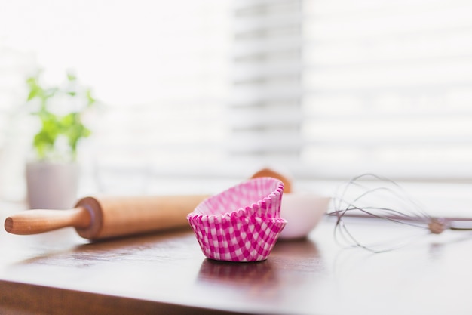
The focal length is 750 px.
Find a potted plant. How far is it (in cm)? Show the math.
Pixel: (56, 140)
Edge pixels: (50, 207), (69, 72)
Apparent size = sqrt((69 - 50)^2 + (207 - 72)^2) = 136 px
True size ≈ 22.0 cm
Depth = focal length * true size / apparent size = 750 * 22.0 / 136 = 121.3 cm
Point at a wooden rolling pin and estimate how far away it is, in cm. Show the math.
Pixel: (118, 214)
Edge pixels: (7, 230), (289, 189)
Apparent size = sqrt((289 - 7)^2 + (230 - 189)^2) = 285 px
True size ≈ 32.0 cm
Depth = focal length * true size / apparent size = 750 * 32.0 / 285 = 84.2 cm
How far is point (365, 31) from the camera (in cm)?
121.0
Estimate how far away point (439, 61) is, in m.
1.134
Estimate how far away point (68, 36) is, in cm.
155.7
